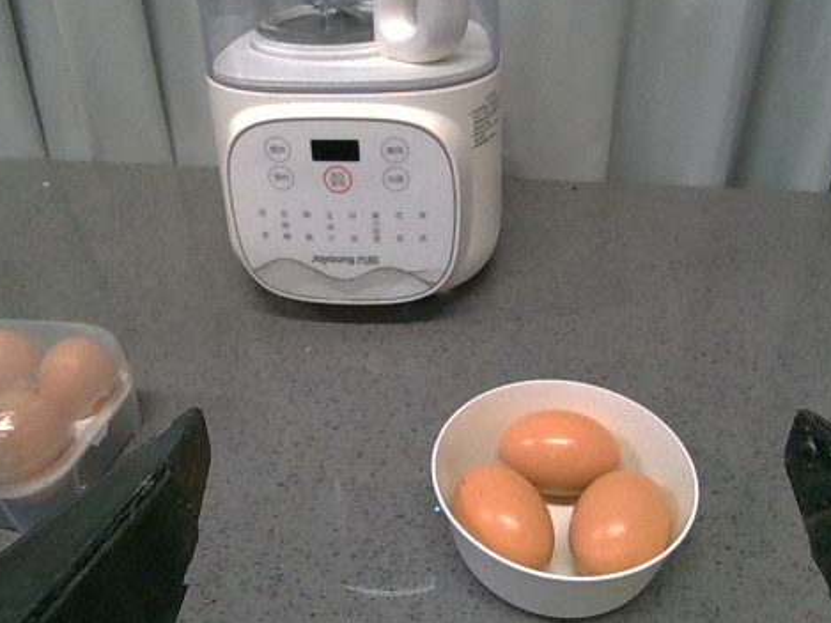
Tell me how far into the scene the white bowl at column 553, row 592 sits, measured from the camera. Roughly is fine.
11 inches
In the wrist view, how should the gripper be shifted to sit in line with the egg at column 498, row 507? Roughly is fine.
Right 1 inch / down 7 inches
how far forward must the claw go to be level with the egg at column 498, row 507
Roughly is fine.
6 inches
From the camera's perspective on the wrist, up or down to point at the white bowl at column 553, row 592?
Down
